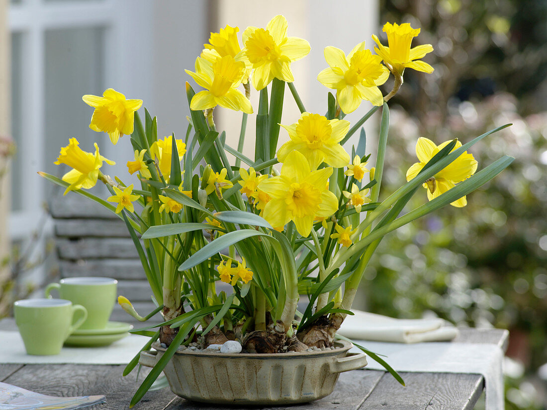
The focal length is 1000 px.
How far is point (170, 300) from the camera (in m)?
1.372
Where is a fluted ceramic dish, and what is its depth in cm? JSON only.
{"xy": [255, 375], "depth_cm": 133.4}
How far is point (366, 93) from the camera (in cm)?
131.0
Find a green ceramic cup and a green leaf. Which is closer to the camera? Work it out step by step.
Green ceramic cup: pixel (89, 297), depth ≈ 176.0 cm
Green leaf: pixel (219, 246), depth ≈ 120.1 cm
Compare the depths: 120.1 < 176.0
Closer to the camera: green leaf
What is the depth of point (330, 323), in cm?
137.7
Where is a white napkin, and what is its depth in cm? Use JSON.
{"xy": [395, 328], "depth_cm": 181.5}
